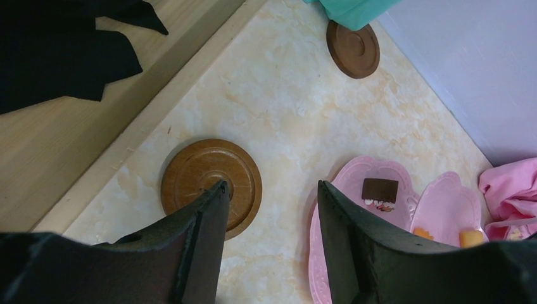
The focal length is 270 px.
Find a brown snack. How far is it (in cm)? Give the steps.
Position in the image: (379, 189)
Edge pixels: (362, 188), (396, 192)
Size in pixels = sqrt((396 - 362)^2 + (192 - 188)^2) = 34 px
True size ≈ 4.7 cm
Distance from the camera = focal length * true size / size in pixels = 270 * 4.7 / 34 = 37.3 cm
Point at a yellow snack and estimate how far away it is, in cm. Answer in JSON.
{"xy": [468, 237], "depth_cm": 34.4}
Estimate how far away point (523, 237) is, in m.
0.57
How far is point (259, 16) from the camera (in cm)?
36.1
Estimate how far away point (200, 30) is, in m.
0.31
